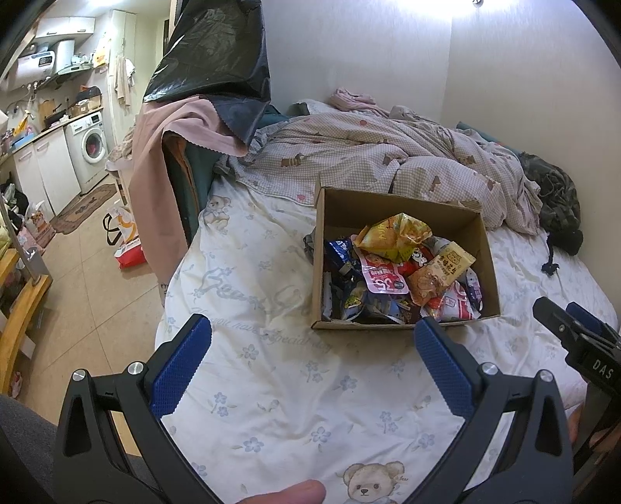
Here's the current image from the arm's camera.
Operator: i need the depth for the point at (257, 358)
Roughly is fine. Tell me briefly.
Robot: The camera is separated from the point at (257, 358) by 29 cm.
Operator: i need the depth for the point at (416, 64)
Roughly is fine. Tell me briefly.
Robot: The camera is separated from the point at (416, 64) by 127 cm.
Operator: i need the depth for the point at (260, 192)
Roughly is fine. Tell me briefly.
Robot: The camera is separated from the point at (260, 192) by 62 cm.
